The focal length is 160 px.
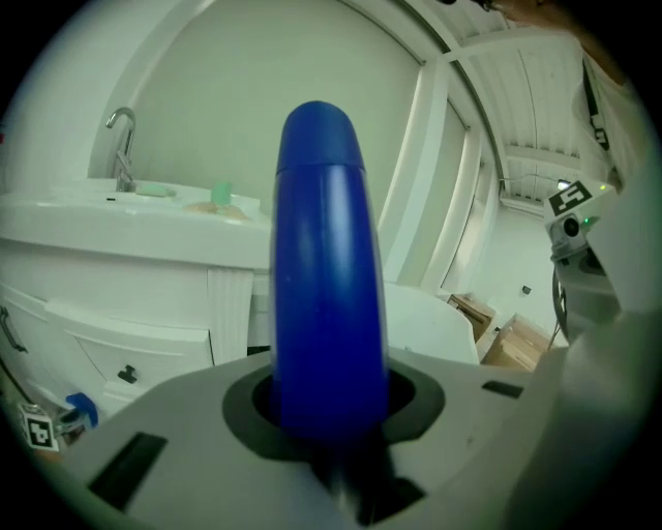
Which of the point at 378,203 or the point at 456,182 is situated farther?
the point at 456,182

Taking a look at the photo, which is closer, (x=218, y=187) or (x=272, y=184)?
(x=218, y=187)

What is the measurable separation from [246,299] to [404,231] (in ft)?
3.48

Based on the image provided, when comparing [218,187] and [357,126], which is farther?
[357,126]

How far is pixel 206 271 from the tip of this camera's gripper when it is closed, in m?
0.15

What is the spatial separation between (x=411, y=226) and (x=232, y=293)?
112.1 cm

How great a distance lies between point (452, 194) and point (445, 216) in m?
0.29

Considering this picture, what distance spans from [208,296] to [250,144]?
2.477 feet

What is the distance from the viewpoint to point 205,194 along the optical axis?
43.2cm

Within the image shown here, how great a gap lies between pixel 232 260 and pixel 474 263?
3.11m

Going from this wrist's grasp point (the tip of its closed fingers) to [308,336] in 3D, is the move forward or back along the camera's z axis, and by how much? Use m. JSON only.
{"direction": "back", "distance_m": 0.055}

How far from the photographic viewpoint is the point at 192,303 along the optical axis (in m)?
0.15

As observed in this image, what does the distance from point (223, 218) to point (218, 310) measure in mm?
110

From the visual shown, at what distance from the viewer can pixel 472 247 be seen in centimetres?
186.3

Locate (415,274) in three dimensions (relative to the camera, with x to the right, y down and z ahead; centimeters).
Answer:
(93.0, 9.7, 158.9)

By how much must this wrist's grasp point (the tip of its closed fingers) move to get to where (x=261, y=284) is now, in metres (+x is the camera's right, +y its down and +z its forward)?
(-0.356, 0.038, 0.637)

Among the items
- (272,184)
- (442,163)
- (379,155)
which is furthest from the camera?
(442,163)

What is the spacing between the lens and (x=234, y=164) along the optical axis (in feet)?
1.86

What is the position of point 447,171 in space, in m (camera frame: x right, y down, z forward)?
(1.214, -0.985, 1.254)

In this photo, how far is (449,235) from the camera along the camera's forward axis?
149.0 cm

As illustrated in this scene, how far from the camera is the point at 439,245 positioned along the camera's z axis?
1.58m

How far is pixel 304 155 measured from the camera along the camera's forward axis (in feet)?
0.21

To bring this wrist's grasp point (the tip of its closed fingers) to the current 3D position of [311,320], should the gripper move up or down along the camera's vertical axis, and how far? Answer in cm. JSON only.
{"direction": "up", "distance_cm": 3.3}

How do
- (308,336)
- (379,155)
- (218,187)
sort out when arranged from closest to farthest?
(308,336)
(218,187)
(379,155)

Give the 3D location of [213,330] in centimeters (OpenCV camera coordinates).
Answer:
(-15.3, 8.5, 16.9)

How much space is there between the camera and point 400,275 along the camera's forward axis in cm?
145.4

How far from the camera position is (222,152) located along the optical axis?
1.714ft
